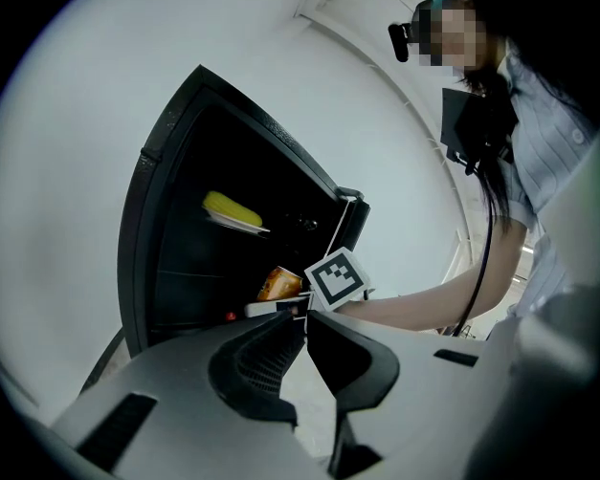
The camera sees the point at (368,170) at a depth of 94 centimetres.
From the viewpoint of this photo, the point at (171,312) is 37 centimetres away.
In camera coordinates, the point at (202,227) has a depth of 38 centimetres.
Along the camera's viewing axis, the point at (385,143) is 97 centimetres out.
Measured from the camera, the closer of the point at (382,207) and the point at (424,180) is the point at (382,207).
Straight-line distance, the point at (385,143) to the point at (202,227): 139 centimetres.
